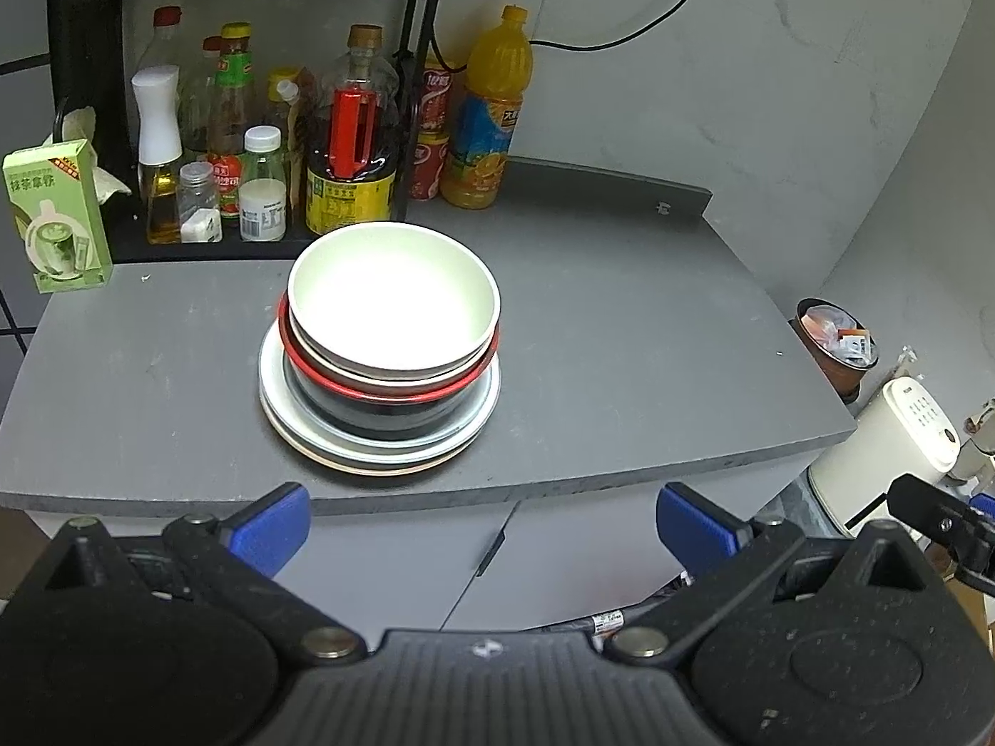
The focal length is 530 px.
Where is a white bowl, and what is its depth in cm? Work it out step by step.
Location: (393, 301)
Endpoints: (289, 301), (499, 301)
Size in the image = 499 − 289 = 210 px
True size ≈ 14.9 cm
Distance = focal length × true size ÷ size in the image = 530 × 14.9 ÷ 210 = 37.6 cm
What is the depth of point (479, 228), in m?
0.679
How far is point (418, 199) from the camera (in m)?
0.691
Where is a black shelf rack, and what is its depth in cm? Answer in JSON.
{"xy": [84, 40], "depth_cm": 40.7}
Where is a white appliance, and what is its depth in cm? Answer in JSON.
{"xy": [904, 433], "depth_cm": 64.1}
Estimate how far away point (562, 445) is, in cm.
46.7
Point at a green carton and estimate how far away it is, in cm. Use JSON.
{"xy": [53, 198], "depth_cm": 37.1}
